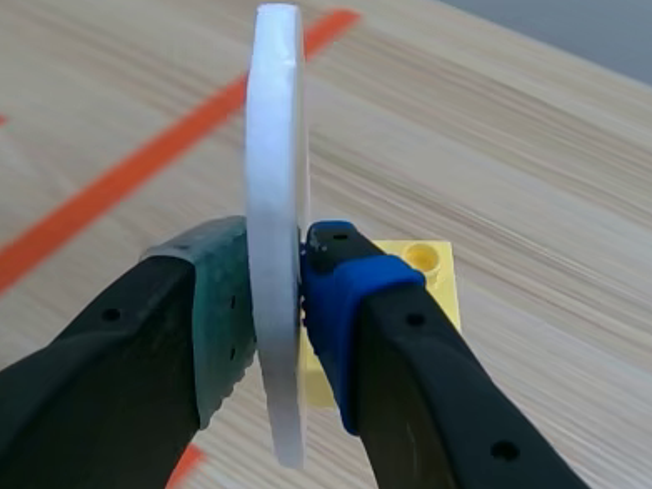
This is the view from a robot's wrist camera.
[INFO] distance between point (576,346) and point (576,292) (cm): 3.2
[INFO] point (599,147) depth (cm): 39.4
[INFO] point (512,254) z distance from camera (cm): 32.8
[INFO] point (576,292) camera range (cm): 31.5
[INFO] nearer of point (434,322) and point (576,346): point (434,322)
